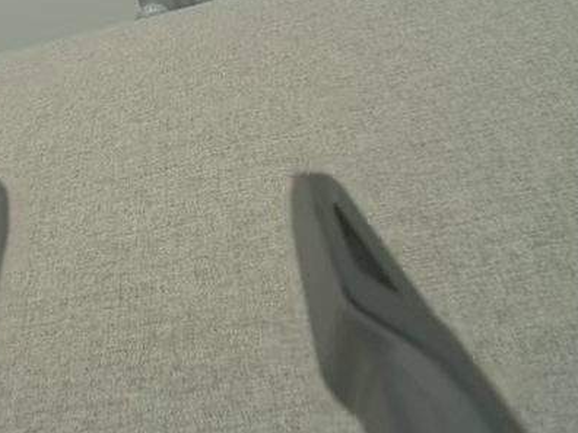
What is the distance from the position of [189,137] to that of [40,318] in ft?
0.343

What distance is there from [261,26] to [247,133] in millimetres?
105

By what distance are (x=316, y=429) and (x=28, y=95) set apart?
0.812 ft

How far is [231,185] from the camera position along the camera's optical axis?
0.281 meters

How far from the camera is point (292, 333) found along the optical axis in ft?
0.754

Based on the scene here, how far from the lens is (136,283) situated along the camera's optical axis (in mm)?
251

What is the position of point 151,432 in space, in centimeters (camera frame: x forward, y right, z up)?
(21.1, -4.0, -6.2)

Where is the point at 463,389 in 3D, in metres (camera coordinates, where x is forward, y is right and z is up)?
(0.078, 0.016, -0.017)

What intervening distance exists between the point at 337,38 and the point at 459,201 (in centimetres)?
12.8

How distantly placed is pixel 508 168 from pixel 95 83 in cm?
20.3

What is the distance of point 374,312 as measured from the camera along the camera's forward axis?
0.085 metres

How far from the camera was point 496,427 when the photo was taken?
75 mm

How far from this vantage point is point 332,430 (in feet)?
0.682

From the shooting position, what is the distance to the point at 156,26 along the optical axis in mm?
423

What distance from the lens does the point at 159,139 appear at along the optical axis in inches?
12.27

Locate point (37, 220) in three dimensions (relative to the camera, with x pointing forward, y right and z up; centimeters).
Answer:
(28.4, -10.2, -0.3)

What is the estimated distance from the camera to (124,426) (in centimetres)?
21.4
